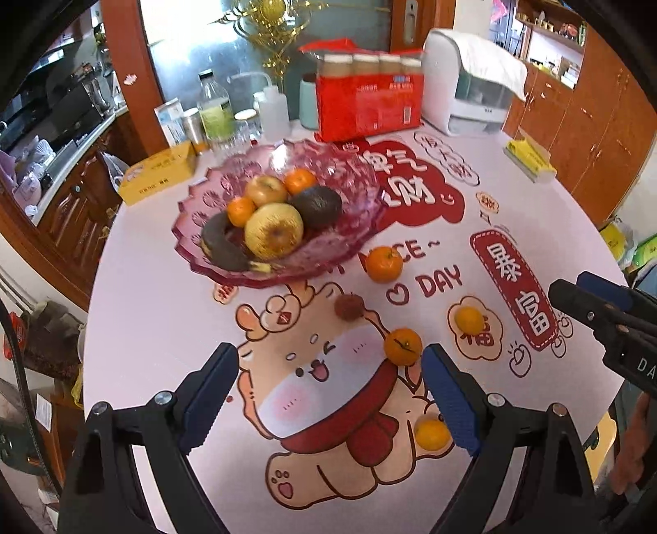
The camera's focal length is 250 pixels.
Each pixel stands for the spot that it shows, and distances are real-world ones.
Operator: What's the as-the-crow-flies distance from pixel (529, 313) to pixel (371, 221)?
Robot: 26.9 centimetres
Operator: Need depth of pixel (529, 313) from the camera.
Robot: 27.7 centimetres
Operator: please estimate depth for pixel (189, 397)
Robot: 7.1 centimetres
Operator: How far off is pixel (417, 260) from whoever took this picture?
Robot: 32.5 centimetres
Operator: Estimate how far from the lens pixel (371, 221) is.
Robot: 27.1 centimetres
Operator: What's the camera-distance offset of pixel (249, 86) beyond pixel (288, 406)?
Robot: 24.4 centimetres
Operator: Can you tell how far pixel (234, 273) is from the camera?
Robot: 24.8 centimetres
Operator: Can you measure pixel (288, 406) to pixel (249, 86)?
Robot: 67.7 centimetres
